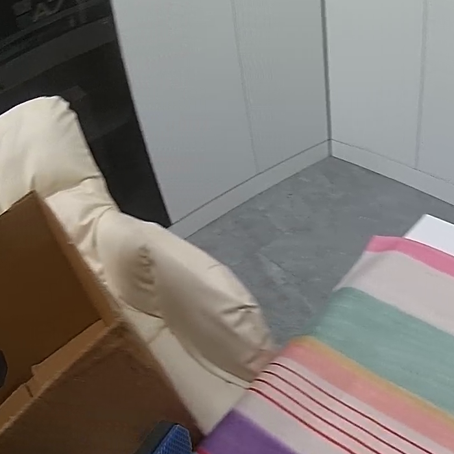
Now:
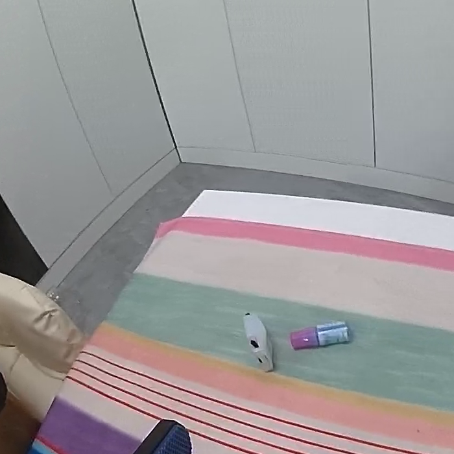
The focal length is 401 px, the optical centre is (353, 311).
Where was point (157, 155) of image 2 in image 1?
[310, 142]
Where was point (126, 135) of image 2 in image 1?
[285, 114]
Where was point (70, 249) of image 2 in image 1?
[198, 212]
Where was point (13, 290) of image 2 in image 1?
[196, 263]
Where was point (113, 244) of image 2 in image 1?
[246, 221]
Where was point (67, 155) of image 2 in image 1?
[222, 116]
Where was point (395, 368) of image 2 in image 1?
out of view
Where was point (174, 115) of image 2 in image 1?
[336, 108]
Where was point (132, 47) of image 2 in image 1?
[311, 26]
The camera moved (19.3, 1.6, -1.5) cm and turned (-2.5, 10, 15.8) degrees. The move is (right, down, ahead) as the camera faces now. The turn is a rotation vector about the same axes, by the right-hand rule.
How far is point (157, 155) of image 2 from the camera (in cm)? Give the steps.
Same point in image 1: (310, 142)
Lens distortion: too large to triangulate
Depth ~ 140.6 cm
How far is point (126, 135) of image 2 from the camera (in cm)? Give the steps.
Same point in image 1: (285, 114)
Lens distortion: too large to triangulate
Depth ~ 122.1 cm
